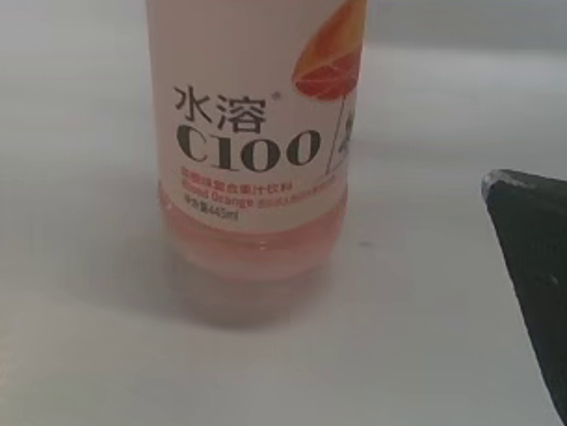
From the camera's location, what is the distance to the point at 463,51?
0.375 m

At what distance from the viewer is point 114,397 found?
0.750 feet

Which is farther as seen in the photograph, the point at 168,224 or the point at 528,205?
the point at 168,224

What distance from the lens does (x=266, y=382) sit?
233mm

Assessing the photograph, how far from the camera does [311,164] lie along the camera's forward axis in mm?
211

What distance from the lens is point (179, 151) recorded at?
21.2 cm

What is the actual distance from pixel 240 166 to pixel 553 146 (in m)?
0.168

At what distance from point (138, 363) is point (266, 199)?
71 millimetres

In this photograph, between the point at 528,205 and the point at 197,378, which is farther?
the point at 197,378

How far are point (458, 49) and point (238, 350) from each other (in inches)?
8.29

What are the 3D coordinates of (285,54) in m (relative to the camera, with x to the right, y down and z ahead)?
(0.000, -0.040, 0.185)

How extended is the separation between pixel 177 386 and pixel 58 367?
0.132 ft

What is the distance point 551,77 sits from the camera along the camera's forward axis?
14.07 inches

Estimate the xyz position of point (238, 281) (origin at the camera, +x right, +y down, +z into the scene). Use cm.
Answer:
(-1.6, 2.4, 26.2)

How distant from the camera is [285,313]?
252 mm

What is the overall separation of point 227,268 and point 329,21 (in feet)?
0.284

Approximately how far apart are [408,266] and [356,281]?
0.064 ft

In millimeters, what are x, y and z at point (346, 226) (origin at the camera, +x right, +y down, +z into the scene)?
(23, 4, 281)

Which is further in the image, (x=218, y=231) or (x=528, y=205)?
(x=218, y=231)

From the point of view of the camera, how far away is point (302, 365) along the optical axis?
0.237m

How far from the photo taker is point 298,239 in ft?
0.739
